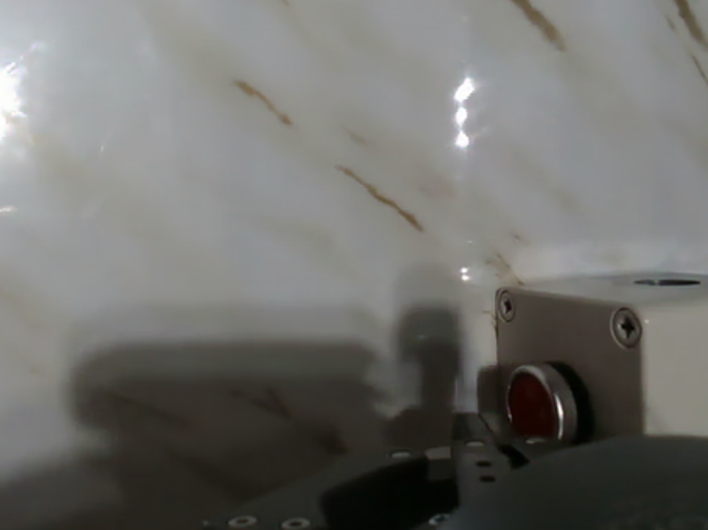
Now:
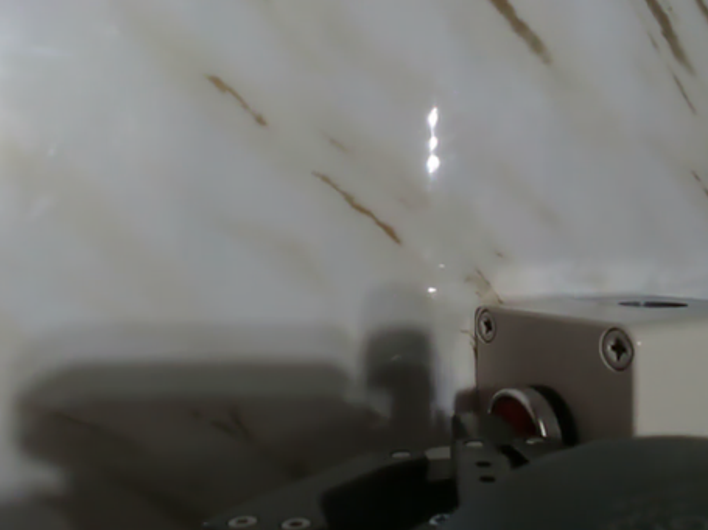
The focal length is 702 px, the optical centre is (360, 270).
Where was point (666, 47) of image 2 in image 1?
[682, 28]
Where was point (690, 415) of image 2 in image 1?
[697, 391]
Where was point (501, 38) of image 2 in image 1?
[516, 28]
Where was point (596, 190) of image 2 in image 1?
[613, 172]
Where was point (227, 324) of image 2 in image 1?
[262, 311]
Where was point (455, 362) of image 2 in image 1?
[478, 340]
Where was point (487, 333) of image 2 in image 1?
[507, 313]
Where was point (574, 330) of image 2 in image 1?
[587, 310]
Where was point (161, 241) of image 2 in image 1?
[198, 237]
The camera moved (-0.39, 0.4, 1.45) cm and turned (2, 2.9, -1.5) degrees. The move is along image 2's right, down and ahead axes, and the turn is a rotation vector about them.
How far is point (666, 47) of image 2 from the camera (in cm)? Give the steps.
Same point in image 1: (682, 28)
Lens distortion: small
With the camera's turn undone = (682, 28) rotated by (-2, -2.9, 1.5) degrees = (642, 68)
Shift in x = 642 - 666 = -24 px
Pixels from centre = 642 - 360 = 282 px
Depth = (focal length * move right - pixels from centre * move ahead) / shift = (702 * (-0.39) - 282 * 1.45) / (-24) = (-273.78 - 408.9) / (-24) = -682.68 / (-24) = 28.4 cm
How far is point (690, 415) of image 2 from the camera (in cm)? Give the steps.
Same point in image 1: (697, 391)
Lens distortion: small
With the camera's turn undone = (697, 391) rotated by (-2, -2.9, 1.5) degrees = (653, 422)
Shift in x = 653 - 690 = -37 px
Pixels from centre = 653 - 360 = 293 px
Depth = (focal length * move right - pixels from centre * move ahead) / shift = (702 * (-0.39) - 293 * 1.45) / (-37) = (-273.78 - 424.85) / (-37) = -698.63 / (-37) = 18.9 cm
